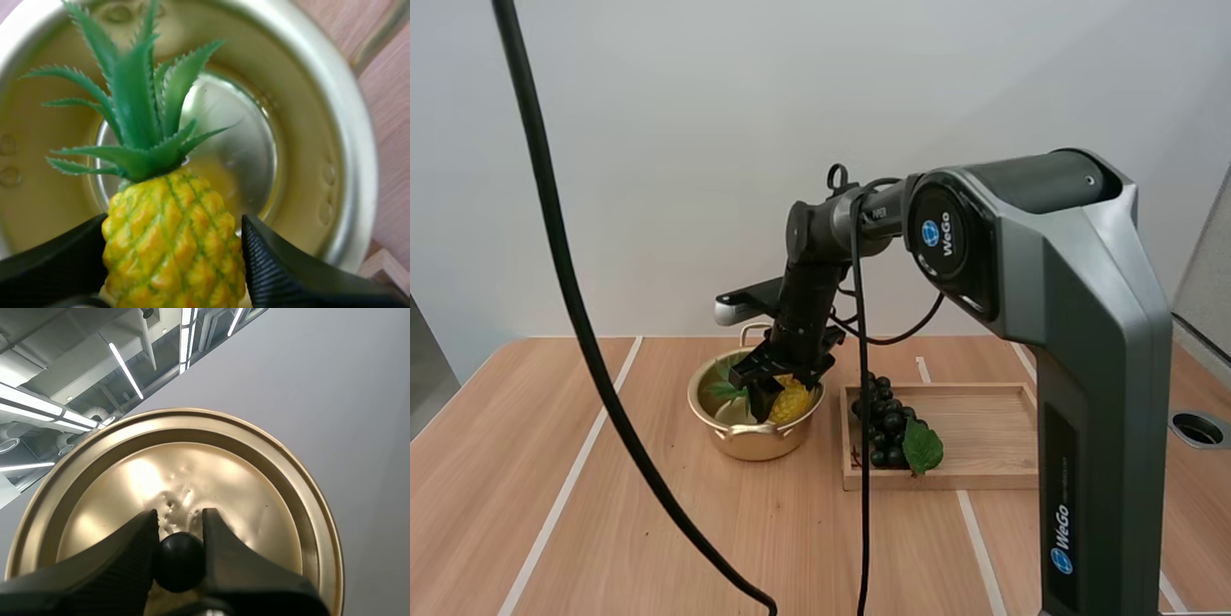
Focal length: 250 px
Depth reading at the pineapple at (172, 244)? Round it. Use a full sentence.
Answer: Seen from the camera, the pineapple at (172, 244) lies at a depth of 8 centimetres.
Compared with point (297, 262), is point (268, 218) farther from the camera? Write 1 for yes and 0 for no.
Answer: 1
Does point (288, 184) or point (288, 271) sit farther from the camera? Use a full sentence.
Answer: Comparing point (288, 271) and point (288, 184), the more distant object is point (288, 184).
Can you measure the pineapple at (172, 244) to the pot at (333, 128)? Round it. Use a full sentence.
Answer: The Euclidean distance from the pineapple at (172, 244) to the pot at (333, 128) measures 7 centimetres.
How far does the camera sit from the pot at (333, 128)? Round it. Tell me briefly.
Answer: The pot at (333, 128) is at a depth of 8 centimetres.
